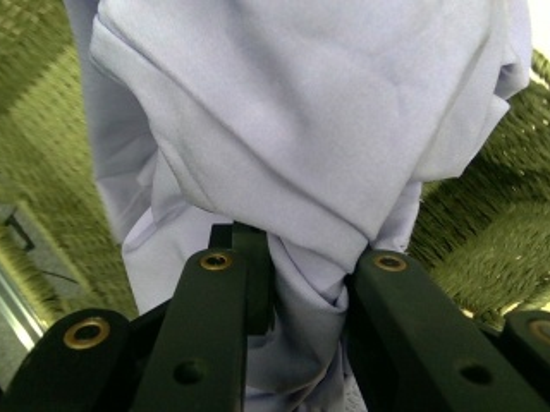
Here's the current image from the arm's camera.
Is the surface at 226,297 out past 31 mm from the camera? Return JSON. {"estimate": true}
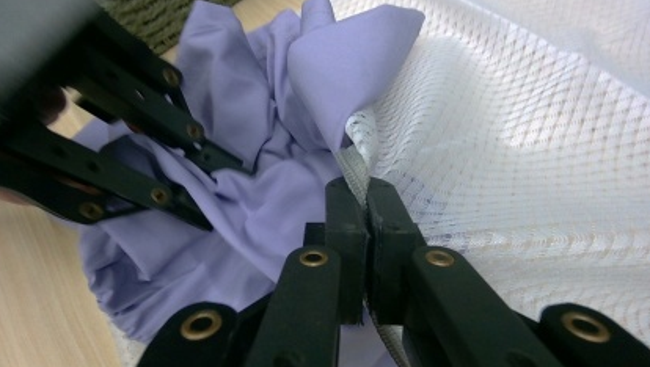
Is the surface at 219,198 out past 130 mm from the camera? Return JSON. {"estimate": true}
